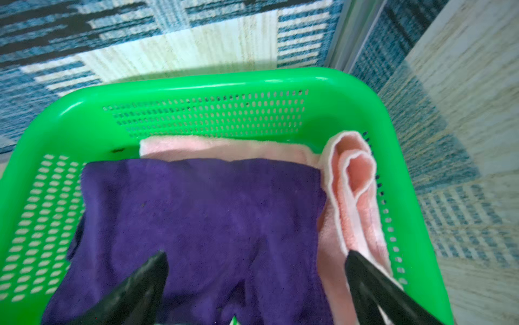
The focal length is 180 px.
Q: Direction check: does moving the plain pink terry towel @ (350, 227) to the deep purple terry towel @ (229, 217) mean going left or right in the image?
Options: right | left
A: left
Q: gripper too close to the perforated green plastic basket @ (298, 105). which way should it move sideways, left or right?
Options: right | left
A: left
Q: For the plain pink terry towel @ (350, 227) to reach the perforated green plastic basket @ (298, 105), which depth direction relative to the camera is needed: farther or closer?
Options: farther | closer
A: farther
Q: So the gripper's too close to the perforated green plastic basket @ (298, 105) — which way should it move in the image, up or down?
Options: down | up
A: down
